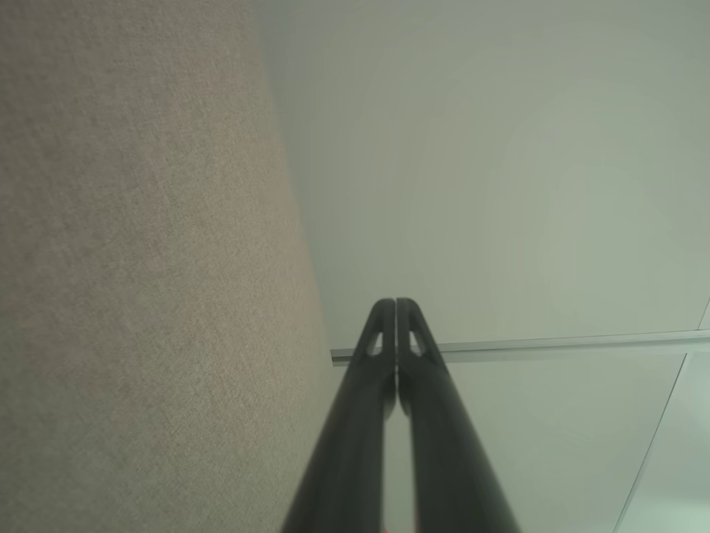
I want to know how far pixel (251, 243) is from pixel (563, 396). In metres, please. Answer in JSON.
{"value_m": 1.020}
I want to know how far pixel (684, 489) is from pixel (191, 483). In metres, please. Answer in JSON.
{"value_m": 1.506}
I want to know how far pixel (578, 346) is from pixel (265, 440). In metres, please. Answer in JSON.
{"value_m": 0.863}
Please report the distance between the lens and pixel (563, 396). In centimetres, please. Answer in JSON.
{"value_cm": 95.7}
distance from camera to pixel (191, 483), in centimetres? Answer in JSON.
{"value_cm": 22.1}
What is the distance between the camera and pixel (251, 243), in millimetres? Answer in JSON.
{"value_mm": 313}
